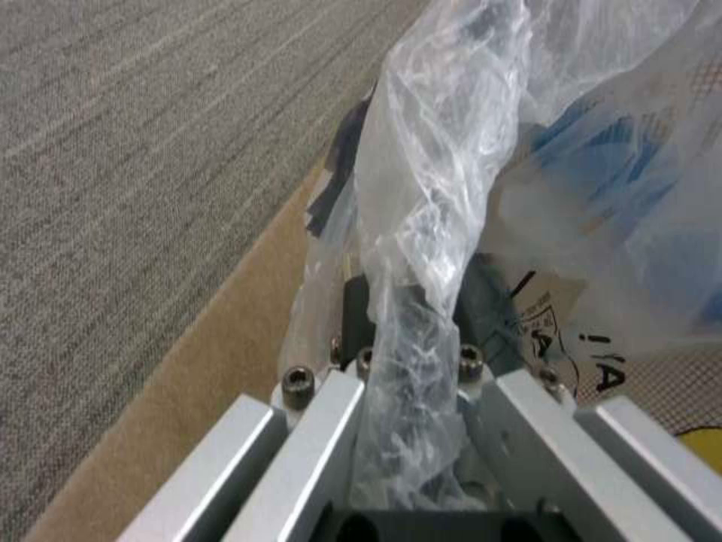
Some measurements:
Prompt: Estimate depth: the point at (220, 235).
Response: 533 millimeters

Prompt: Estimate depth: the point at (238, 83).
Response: 639 millimeters

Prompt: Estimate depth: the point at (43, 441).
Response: 372 millimeters

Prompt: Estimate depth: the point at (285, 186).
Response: 614 millimeters

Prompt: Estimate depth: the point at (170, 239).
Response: 498 millimeters

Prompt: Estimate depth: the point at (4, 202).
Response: 425 millimeters

